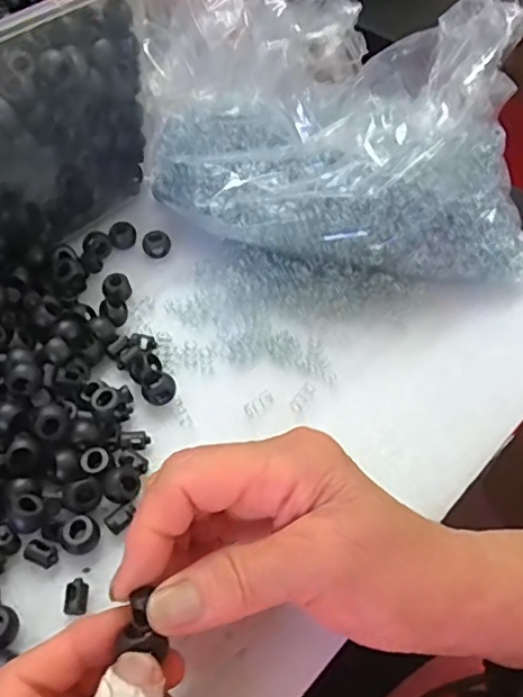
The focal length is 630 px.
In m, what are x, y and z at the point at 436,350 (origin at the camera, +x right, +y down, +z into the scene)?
(0.100, 0.001, 0.362)

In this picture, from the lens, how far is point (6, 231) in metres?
0.374

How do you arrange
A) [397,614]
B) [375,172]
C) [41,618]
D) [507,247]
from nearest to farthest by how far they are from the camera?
1. [397,614]
2. [41,618]
3. [375,172]
4. [507,247]

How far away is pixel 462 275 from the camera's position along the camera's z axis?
0.377m

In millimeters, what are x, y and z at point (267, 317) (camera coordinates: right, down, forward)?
(3, -18, 370)

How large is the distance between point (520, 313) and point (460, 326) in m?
0.038

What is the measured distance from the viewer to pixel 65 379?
0.327m

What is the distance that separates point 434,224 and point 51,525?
257 millimetres

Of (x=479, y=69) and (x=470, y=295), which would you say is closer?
(x=479, y=69)

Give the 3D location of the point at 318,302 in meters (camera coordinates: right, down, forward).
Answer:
(0.034, -0.027, 0.373)

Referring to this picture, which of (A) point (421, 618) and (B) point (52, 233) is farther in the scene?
(B) point (52, 233)

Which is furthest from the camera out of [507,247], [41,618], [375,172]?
[507,247]

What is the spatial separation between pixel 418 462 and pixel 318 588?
0.421 ft

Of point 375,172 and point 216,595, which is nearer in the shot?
point 216,595

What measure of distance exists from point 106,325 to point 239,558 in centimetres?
18.1

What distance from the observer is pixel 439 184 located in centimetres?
35.1

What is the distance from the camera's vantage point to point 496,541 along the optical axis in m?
0.247

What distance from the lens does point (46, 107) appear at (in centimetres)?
34.2

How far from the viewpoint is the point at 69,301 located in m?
0.373

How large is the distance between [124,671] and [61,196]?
28.3cm

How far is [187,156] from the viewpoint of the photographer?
0.386 metres

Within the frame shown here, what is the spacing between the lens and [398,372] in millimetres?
354

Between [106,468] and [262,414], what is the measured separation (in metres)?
0.084
